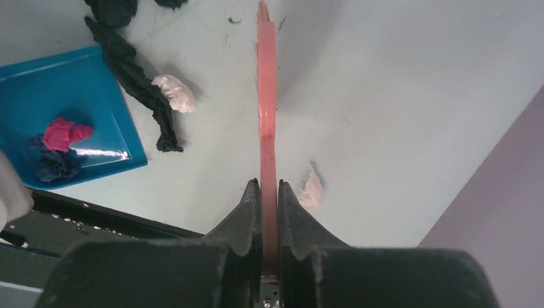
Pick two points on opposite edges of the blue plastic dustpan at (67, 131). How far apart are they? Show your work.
Physical size ≈ 13.2 cm
Edges: (49, 56), (80, 182)
Size in pixels = sqrt((80 - 49)^2 + (182 - 56)^2) = 130 px
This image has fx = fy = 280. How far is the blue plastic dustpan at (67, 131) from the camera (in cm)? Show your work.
Distance from the camera = focal length * physical size / size in pixels = 280 * 13.2 / 130 = 28.4 cm
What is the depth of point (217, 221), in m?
0.355
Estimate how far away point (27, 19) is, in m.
0.244
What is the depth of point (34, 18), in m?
0.245
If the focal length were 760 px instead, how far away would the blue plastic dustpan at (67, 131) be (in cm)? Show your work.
Distance from the camera = focal length * physical size / size in pixels = 760 * 13.2 / 130 = 77.2 cm
